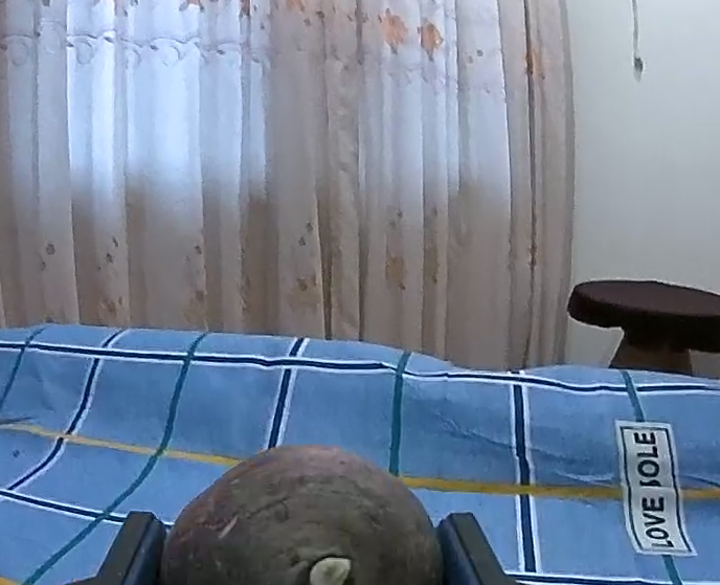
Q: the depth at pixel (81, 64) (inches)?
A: 43.6 in
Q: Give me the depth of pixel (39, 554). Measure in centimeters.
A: 27.9 cm
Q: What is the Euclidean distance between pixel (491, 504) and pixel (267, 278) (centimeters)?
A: 121.0 cm
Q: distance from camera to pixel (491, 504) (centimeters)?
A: 34.1 cm
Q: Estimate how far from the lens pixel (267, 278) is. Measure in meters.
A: 1.506 m
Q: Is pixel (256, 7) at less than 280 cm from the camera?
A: yes
